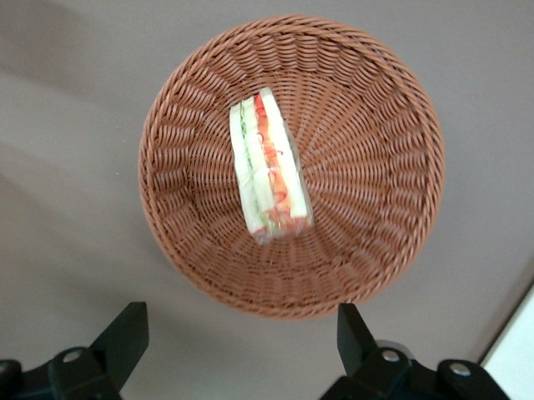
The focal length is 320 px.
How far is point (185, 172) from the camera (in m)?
0.355
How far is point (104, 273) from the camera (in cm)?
39.7
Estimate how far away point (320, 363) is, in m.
0.410
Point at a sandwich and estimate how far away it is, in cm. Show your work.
Position in the image: (269, 162)
Edge pixels: (235, 173), (296, 156)
Size in pixels = √((296 − 235)² + (173 − 156)²) = 63 px
True size ≈ 5.2 cm
Depth = focal length × true size / size in pixels = 320 × 5.2 / 63 = 26.4 cm
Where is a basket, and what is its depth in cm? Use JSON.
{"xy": [375, 166], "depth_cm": 34.2}
